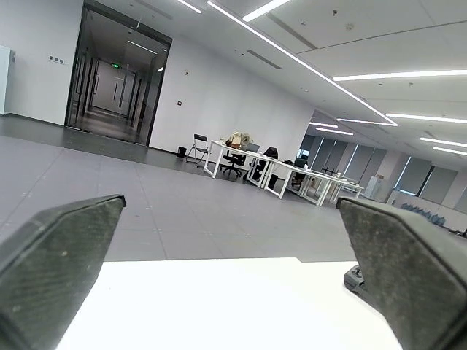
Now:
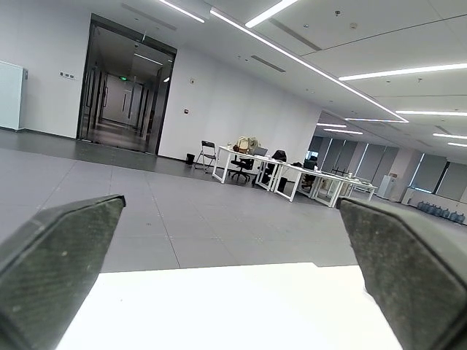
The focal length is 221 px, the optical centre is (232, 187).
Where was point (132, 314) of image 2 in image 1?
[120, 303]
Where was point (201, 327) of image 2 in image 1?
[188, 317]
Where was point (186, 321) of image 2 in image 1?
[173, 310]
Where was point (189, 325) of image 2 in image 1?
[176, 315]
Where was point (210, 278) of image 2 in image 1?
[198, 270]
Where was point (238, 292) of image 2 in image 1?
[225, 284]
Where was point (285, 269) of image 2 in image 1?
[271, 263]
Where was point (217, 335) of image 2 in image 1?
[203, 324]
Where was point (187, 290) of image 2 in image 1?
[175, 281]
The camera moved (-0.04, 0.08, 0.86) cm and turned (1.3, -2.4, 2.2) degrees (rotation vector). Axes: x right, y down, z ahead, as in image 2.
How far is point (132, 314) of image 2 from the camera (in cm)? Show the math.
Match in image 1: (120, 303)
Lens distortion: small
Without the rotation = (120, 303) rotated by (-1.3, 2.4, -2.2) degrees = (135, 311)
Parallax in x = 135 - 132 = 3 px, too small to triangulate
Depth ~ 31.7 cm
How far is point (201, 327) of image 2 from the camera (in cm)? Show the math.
Match in image 1: (188, 317)
Lens distortion: small
Without the rotation = (188, 317) rotated by (-1.3, 2.4, -2.2) degrees = (202, 324)
Parallax in y = 324 - 327 = -3 px, too small to triangulate
Depth ~ 32.6 cm
